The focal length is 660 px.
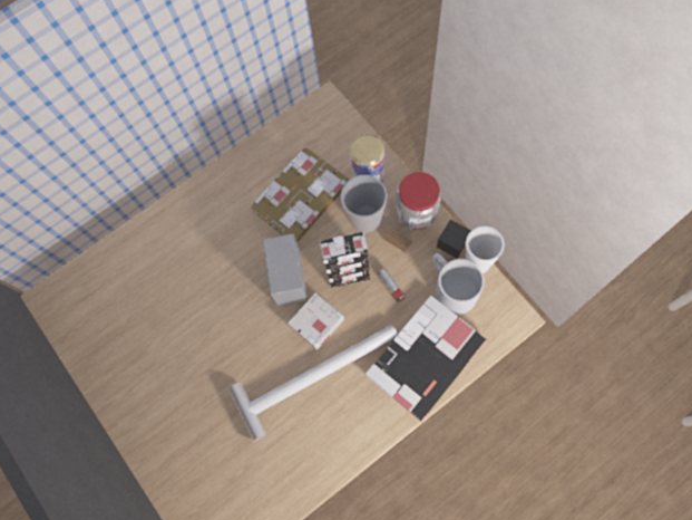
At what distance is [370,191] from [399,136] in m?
1.21

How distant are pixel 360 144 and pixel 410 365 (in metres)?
0.43

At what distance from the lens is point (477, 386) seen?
7.045ft

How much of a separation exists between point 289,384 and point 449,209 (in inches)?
50.71

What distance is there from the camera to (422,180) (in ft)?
4.12

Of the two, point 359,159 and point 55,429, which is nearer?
point 55,429

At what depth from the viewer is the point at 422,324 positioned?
49.13 inches

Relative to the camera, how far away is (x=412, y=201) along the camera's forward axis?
124.4 cm

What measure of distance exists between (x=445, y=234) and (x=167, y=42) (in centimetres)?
61.4

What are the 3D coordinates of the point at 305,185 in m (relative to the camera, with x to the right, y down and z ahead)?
(-0.083, -0.153, 1.362)

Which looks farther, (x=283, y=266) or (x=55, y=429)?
(x=283, y=266)

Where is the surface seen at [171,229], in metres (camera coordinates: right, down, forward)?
(-0.364, -0.064, 1.372)

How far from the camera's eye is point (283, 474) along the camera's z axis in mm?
1203

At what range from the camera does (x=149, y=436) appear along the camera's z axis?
4.067 ft

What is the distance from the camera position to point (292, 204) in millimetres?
1350

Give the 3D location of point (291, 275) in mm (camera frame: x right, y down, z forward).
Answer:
(-102, 28, 1231)

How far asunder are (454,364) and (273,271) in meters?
0.38

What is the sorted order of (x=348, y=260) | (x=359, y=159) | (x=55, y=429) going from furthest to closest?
(x=359, y=159) > (x=348, y=260) > (x=55, y=429)

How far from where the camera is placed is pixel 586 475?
2.04 metres

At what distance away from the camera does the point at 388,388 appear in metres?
1.21

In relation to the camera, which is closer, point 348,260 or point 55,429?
point 55,429

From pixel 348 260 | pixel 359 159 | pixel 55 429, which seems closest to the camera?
pixel 55 429

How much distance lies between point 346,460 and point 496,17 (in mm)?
951
